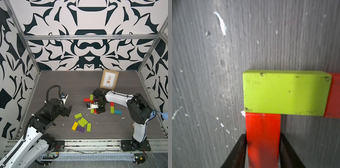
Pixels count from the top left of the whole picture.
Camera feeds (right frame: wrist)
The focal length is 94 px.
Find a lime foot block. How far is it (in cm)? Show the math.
Location: (285, 92)
Opposite edges: (243, 90), (328, 93)
Size in the image = sqrt((328 - 243)^2 + (93 - 90)^2) = 85 px
Physical size: about 5.8 cm
Depth = focal length * physical size / size in the image = 94 * 5.8 / 85 = 6.4 cm
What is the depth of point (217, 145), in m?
0.104
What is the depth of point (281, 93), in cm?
6.5
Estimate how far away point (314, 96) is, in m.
0.063
